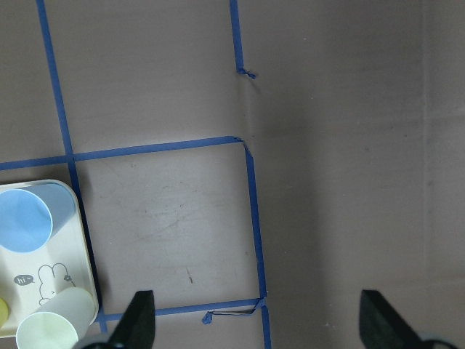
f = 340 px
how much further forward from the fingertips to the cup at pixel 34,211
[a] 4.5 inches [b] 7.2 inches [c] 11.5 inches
[c] 11.5 inches
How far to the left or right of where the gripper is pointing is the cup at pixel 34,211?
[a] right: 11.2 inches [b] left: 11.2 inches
[b] left: 11.2 inches
